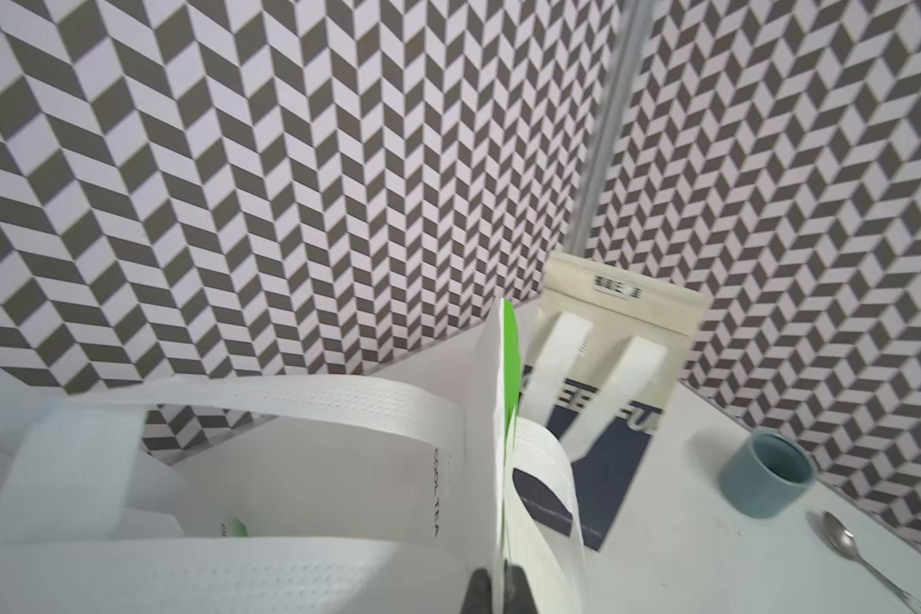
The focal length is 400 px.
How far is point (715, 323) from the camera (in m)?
0.62
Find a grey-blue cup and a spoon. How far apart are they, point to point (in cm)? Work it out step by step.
Grey-blue cup: at (766, 477), depth ~ 43.7 cm
Spoon: at (842, 541), depth ~ 45.1 cm
Offset in the image plane ~ 12.1 cm
Depth offset = 45.1 - 43.7 = 1.4 cm
Total distance = sqrt(offset in the image plane**2 + depth offset**2) = sqrt(12.1**2 + 1.4**2) = 12.2 cm
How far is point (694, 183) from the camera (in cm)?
57.7
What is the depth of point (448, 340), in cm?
62.9
